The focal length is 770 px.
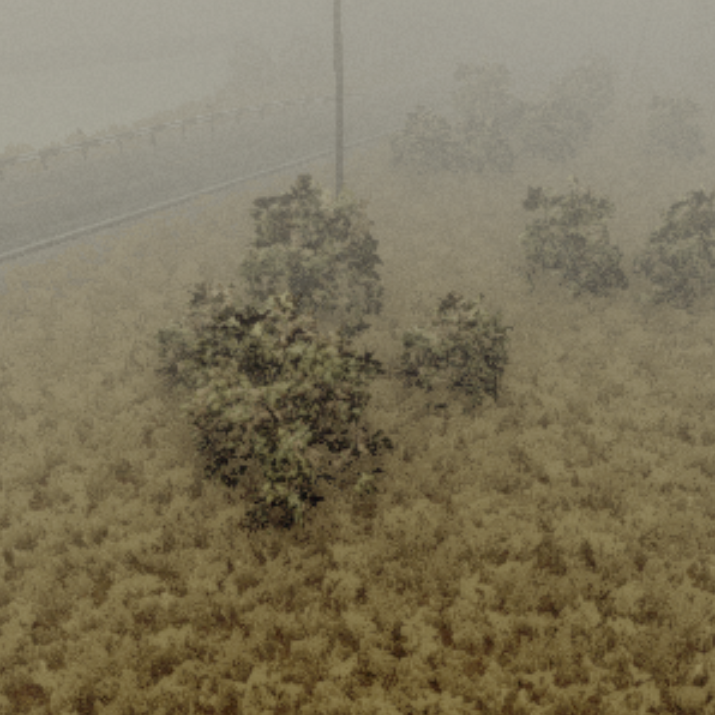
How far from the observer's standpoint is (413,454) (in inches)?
550

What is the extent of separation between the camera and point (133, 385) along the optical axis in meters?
16.3

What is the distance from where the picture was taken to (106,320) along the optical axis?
1948 cm

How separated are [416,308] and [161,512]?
10453mm

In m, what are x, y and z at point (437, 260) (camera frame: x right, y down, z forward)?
(2.38, -2.69, 22.29)

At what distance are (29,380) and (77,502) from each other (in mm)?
4679

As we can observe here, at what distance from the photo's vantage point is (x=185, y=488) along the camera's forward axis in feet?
43.4

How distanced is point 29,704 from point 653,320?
15.9m

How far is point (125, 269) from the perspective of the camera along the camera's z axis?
2249 cm

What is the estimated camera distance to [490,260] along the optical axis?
75.6 feet

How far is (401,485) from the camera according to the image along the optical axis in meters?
13.0

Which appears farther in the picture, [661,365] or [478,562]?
[661,365]

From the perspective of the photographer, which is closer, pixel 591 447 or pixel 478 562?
pixel 478 562

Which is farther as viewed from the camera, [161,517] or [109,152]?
[109,152]

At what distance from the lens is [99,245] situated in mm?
25051

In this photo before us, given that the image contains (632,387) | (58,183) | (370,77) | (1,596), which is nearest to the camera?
(1,596)

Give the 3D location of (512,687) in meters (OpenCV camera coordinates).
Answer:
(1.90, 4.05, 8.88)

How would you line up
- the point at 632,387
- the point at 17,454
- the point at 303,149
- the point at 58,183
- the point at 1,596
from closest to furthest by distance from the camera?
the point at 1,596 < the point at 17,454 < the point at 632,387 < the point at 58,183 < the point at 303,149

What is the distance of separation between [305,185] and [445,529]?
28.8 ft

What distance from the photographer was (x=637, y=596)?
10.1 meters

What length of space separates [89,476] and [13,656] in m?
3.66
